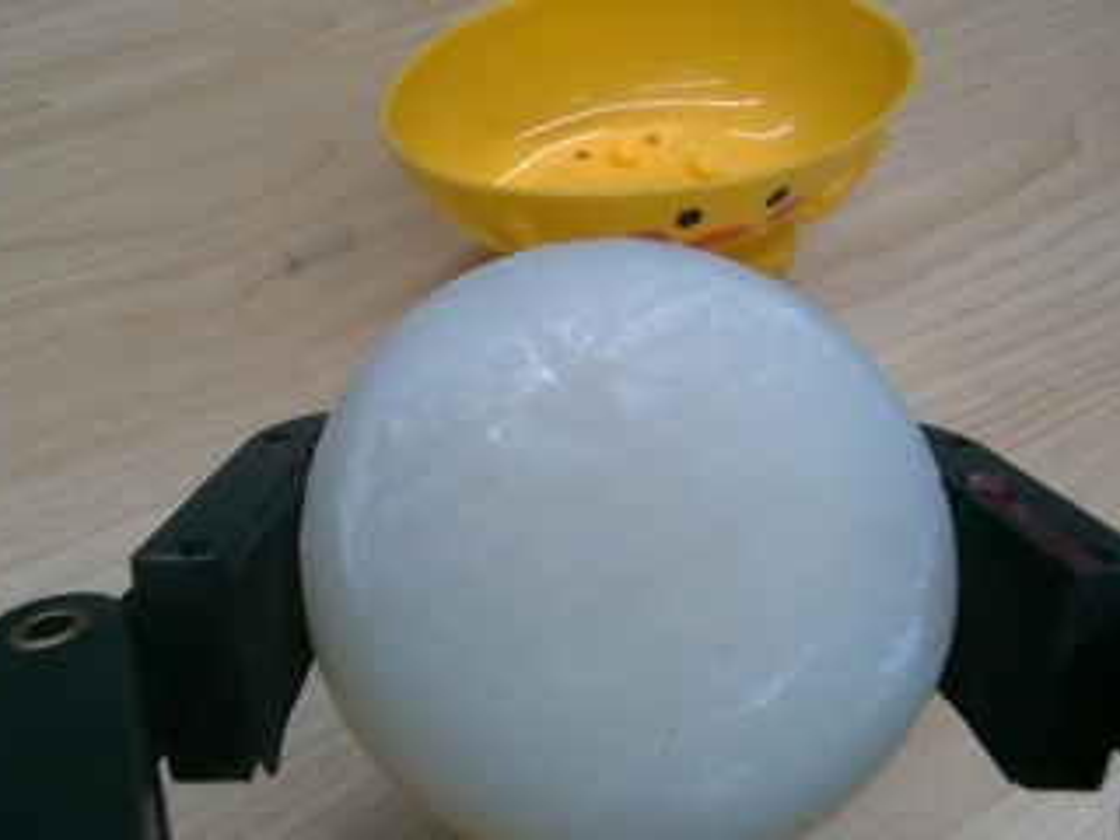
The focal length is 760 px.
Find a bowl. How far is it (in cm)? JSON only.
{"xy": [652, 113], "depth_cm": 20.3}
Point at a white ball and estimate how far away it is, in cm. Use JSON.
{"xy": [628, 540], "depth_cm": 6.8}
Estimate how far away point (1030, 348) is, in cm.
20.5
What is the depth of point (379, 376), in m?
0.076
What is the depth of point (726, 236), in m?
0.167
